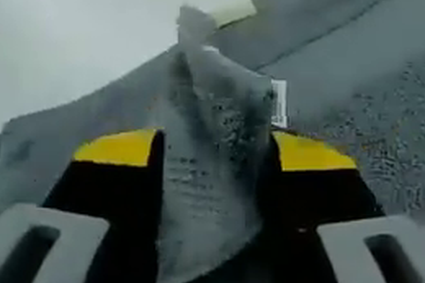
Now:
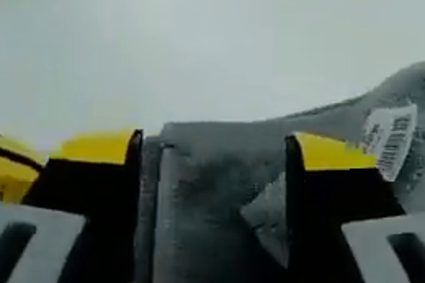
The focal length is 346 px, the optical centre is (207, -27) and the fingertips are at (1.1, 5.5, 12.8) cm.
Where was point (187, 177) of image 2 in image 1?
[12, 151]
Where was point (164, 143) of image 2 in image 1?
[3, 133]
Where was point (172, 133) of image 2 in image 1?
[9, 119]
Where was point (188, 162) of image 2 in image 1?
[14, 142]
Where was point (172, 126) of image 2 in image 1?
[10, 116]
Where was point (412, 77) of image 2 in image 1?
[170, 47]
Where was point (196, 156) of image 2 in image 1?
[20, 136]
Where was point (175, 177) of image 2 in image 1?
[6, 153]
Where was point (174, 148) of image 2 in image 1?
[8, 134]
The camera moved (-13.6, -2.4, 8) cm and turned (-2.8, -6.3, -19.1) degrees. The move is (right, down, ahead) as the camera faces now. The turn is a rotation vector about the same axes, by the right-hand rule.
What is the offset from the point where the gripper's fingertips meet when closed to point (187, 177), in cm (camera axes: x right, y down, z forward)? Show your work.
In image 1: (12, 151)
Lens distortion: too large to triangulate
Depth by eye ≈ 13.4 cm
Right of the camera ≈ -0.9 cm
Down from the camera ≈ 9.1 cm
From the fingertips = (right, down, depth) − fingertips = (-0.9, 9.1, 13.4) − (1.1, 5.5, 12.8) = (-2.0, 3.6, 0.6) cm
If I closed now, would that point be between the fingertips? no
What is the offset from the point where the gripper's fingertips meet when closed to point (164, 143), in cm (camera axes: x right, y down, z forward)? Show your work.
In image 1: (3, 133)
Lens distortion: too large to triangulate
Depth by eye ≈ 15.0 cm
Right of the camera ≈ -2.1 cm
Down from the camera ≈ 8.1 cm
From the fingertips = (right, down, depth) − fingertips = (-2.1, 8.1, 15.0) − (1.1, 5.5, 12.8) = (-3.2, 2.6, 2.2) cm
If I closed now, would that point be between the fingertips? no
